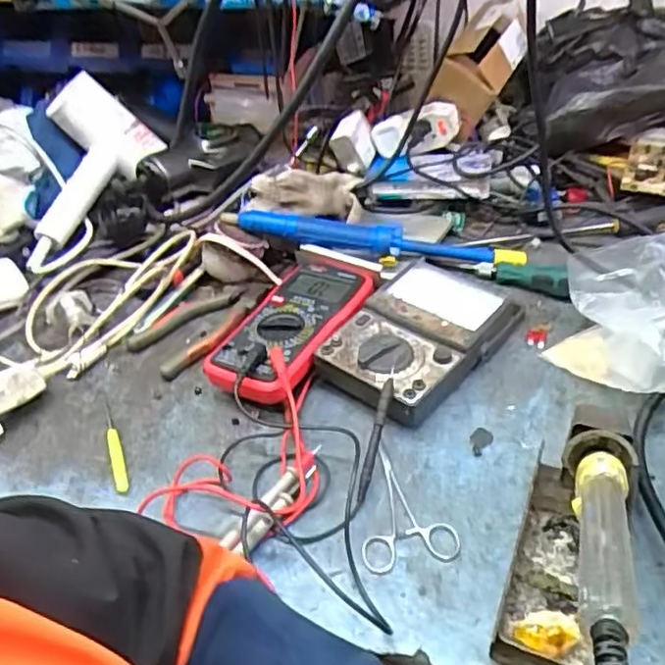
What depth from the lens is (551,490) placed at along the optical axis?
0.471m

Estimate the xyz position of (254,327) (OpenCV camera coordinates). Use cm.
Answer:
(-7.4, -0.5, 60.4)

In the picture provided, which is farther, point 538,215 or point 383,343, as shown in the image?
point 538,215

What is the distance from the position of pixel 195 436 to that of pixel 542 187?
515 mm

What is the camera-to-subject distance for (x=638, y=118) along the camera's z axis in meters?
0.774

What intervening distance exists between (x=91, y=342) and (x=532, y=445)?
1.394 ft

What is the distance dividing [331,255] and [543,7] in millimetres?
460

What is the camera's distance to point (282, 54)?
75.2 cm

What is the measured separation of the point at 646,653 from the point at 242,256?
0.493 meters

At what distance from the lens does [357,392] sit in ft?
1.871

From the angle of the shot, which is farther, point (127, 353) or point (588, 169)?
point (588, 169)

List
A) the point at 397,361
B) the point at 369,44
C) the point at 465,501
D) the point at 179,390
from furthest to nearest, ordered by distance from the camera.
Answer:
the point at 369,44 → the point at 179,390 → the point at 397,361 → the point at 465,501

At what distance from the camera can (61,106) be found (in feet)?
2.428

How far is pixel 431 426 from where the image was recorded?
0.551 metres

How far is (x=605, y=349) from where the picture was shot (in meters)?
0.575

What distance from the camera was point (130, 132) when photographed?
773 millimetres

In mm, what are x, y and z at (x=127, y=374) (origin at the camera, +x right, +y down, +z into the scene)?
(-200, 41, 624)

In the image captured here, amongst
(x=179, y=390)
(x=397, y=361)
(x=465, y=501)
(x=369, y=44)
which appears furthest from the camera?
(x=369, y=44)

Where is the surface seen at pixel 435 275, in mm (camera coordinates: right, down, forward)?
(104, -58, 645)

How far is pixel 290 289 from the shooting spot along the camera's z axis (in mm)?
651

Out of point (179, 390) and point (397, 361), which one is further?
point (179, 390)

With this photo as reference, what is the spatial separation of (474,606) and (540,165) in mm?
533

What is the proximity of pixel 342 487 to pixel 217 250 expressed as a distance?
0.296 meters
